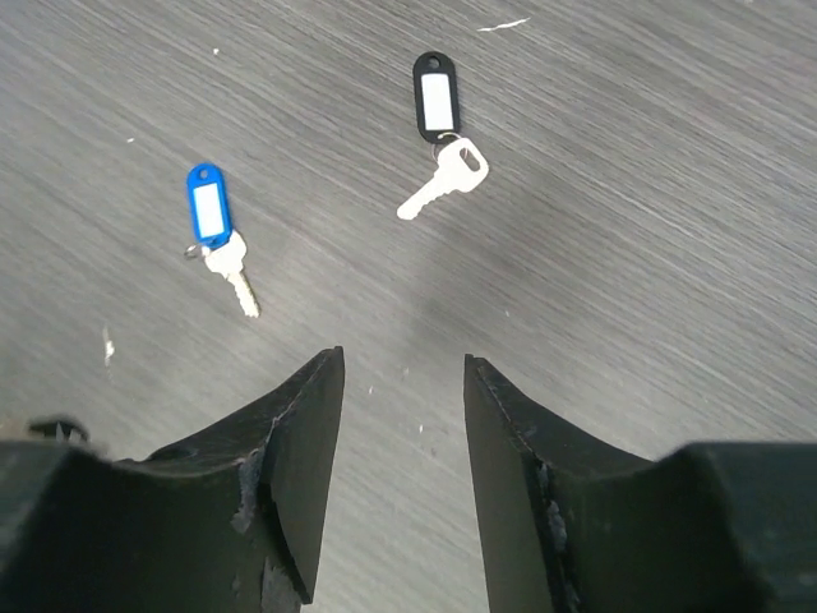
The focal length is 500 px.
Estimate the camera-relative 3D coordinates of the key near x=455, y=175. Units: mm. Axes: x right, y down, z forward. 23, -67, 258
